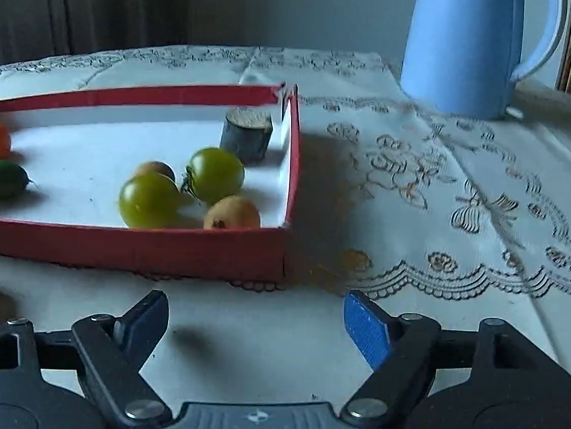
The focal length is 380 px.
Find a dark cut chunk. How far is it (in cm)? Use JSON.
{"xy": [248, 134], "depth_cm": 25.1}
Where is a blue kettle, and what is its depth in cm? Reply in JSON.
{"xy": [478, 26], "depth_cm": 33.1}
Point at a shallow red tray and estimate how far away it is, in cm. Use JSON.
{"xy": [83, 247], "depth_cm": 17.2}
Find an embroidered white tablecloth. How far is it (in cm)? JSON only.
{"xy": [463, 199], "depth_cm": 24.2}
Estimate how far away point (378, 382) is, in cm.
6.4
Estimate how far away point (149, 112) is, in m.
0.323
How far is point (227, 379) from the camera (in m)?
0.141
